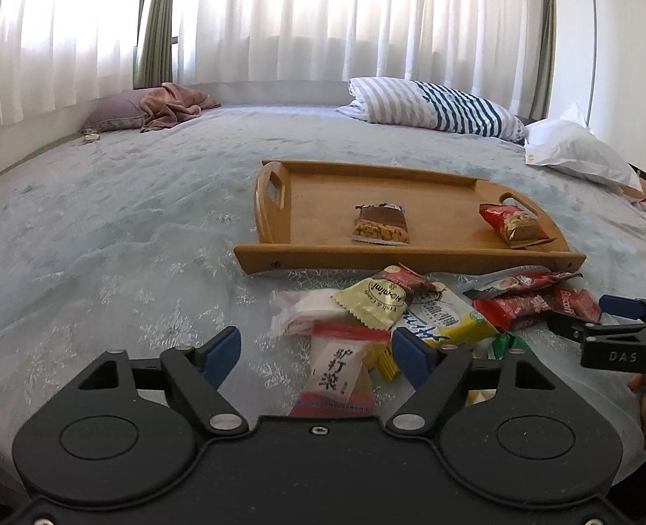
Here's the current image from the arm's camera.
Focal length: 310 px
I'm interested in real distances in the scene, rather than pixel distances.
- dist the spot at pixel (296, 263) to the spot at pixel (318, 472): 8 inches
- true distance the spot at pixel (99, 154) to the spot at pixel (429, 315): 31 inches
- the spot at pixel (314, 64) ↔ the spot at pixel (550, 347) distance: 68 inches
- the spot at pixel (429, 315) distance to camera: 8 inches
